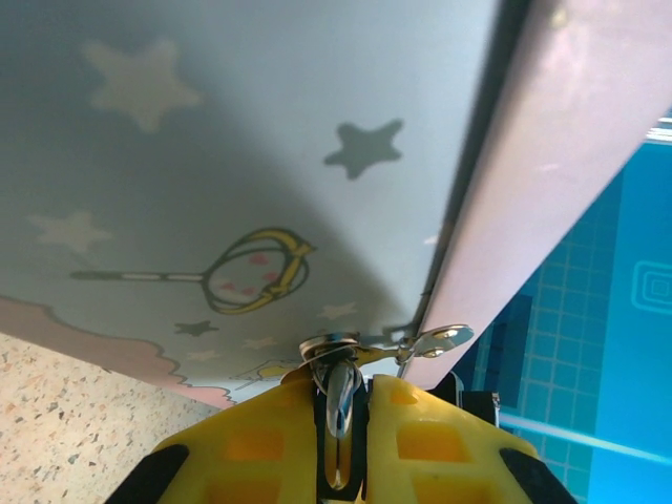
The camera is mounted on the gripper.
depth check: the point at (570, 264) beyond the point at (351, 327)?
yes

What's the camera depth reading for the point at (61, 401) (cm)?
13.1 centimeters

How far is the point at (397, 432) located from the point at (61, 401) (cm)?
12.0 centimeters

For this photo, is the point at (397, 432) or the point at (638, 345) closer to the camera?
the point at (397, 432)

Range to the point at (581, 393) (cm)?
60.9 centimeters

I'd like to know the distance between the point at (570, 264) and the point at (467, 422). (Unit: cm)
67.7 centimeters

Estimate how far the point at (638, 345) lies from the point at (351, 327) in the physical scene. (Unit: cm)
71.0 centimeters

